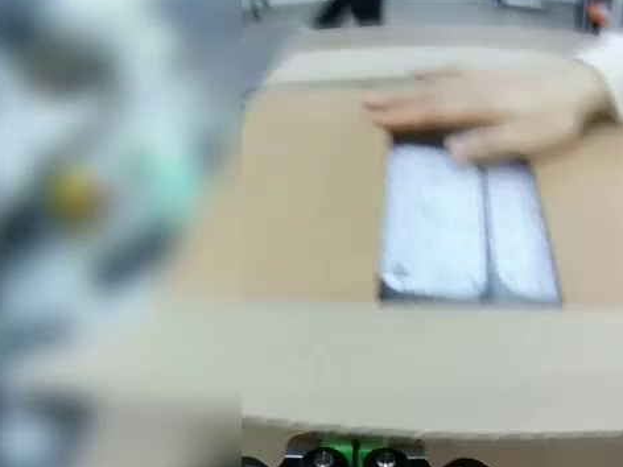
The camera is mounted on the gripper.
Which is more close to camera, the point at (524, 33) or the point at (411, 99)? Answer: From the camera's viewpoint, the closer of the point at (524, 33) and the point at (411, 99) is the point at (411, 99).
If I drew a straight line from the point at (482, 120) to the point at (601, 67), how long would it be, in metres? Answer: A string stretched from the point at (482, 120) to the point at (601, 67) would measure 0.116 meters.
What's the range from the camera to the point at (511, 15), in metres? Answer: The camera's distance to the point at (511, 15) comes out to 3.147 meters.
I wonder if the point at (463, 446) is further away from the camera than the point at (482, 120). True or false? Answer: False
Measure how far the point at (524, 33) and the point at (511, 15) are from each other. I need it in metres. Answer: The distance separating the point at (524, 33) and the point at (511, 15) is roughly 2.970 meters.
